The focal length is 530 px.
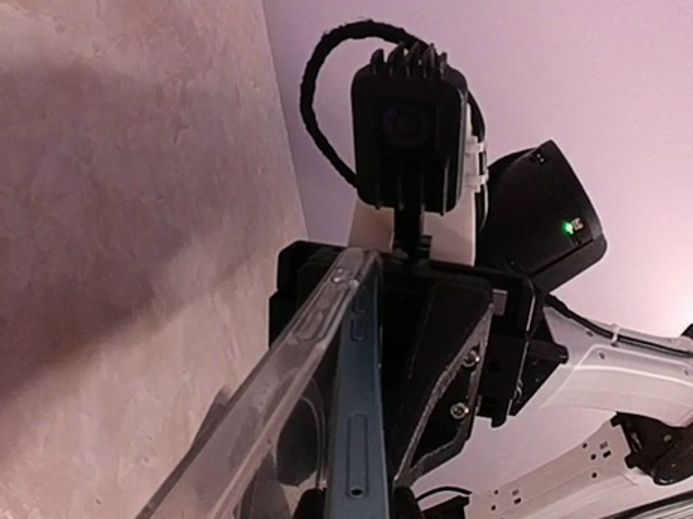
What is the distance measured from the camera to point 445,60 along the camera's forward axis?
0.157 metres

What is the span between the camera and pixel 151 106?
0.245 m

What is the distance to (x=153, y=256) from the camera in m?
0.230

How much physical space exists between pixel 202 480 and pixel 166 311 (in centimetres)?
16.8

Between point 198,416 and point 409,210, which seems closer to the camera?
point 409,210

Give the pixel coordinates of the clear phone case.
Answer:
[226,456]

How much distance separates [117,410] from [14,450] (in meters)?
0.058

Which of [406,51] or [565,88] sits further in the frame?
[565,88]

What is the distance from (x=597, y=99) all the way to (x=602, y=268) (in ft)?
0.755

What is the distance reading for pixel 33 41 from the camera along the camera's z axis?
0.151 m

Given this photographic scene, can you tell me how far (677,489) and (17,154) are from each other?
3.356 ft

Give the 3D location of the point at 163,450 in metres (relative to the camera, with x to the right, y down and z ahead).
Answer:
(-0.076, 0.080, 0.203)

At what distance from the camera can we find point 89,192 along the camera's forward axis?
0.596ft

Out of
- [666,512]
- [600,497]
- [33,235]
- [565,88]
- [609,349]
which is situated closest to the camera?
[33,235]

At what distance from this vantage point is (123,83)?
0.715 feet

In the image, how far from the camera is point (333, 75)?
63.6cm

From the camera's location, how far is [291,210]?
0.536 m

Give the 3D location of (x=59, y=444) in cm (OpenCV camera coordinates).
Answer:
(-8.8, 5.7, 13.9)
